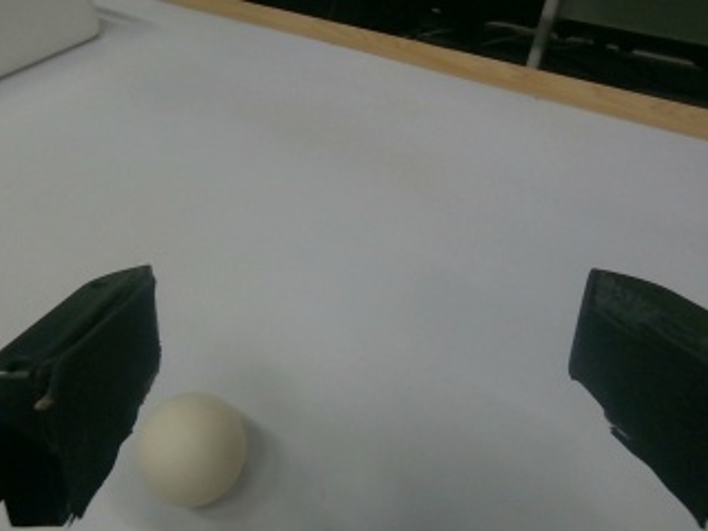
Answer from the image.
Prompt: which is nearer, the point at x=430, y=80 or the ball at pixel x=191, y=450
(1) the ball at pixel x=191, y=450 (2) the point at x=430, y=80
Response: (1) the ball at pixel x=191, y=450

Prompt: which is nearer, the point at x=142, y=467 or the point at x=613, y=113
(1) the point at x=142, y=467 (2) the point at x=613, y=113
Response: (1) the point at x=142, y=467

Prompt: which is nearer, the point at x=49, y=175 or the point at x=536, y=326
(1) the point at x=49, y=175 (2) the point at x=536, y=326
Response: (2) the point at x=536, y=326

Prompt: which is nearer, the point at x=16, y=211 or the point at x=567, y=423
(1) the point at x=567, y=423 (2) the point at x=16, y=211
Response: (1) the point at x=567, y=423

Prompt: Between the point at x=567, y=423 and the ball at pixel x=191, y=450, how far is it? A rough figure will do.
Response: 6 inches

